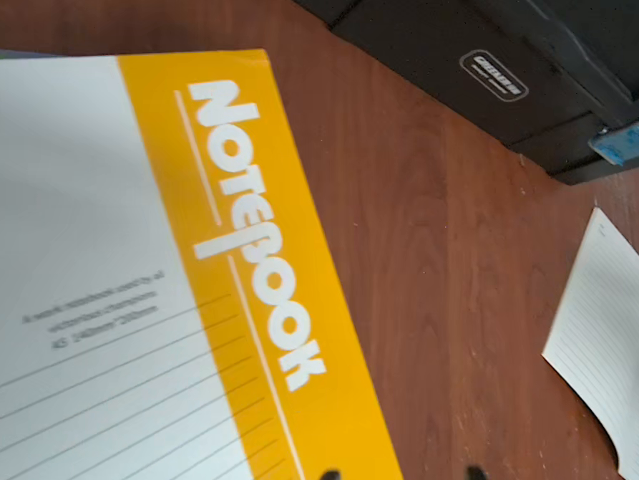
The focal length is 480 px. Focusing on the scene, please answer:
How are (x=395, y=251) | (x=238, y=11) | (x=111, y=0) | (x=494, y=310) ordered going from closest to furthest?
(x=111, y=0) < (x=238, y=11) < (x=395, y=251) < (x=494, y=310)

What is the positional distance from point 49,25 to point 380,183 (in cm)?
18.2

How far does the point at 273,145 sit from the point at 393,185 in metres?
0.112

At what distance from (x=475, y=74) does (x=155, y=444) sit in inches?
10.69

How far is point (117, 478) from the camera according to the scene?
175 millimetres

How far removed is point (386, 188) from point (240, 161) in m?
0.122

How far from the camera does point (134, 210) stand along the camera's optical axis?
19.4 centimetres

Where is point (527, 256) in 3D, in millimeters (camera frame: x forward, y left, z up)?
(384, -178, -14)

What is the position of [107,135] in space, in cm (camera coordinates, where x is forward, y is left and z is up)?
(19.5, 7.6, 3.7)

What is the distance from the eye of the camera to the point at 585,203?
0.465 m

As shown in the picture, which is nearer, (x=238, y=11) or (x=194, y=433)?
(x=194, y=433)

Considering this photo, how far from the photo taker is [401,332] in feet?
0.969

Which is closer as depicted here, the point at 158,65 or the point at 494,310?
the point at 158,65

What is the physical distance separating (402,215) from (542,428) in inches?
7.53

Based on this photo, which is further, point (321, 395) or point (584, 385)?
point (584, 385)

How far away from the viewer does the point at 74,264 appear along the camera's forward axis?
0.181 metres

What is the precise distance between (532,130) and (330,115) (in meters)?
0.178

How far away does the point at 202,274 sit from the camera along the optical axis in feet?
0.663

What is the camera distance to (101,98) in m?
0.196

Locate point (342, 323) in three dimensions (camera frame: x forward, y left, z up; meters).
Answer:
(0.230, -0.013, -0.036)

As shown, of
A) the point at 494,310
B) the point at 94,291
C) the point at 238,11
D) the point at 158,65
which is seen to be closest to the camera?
the point at 94,291

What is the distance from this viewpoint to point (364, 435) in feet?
0.740

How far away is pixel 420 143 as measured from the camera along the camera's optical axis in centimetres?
34.1
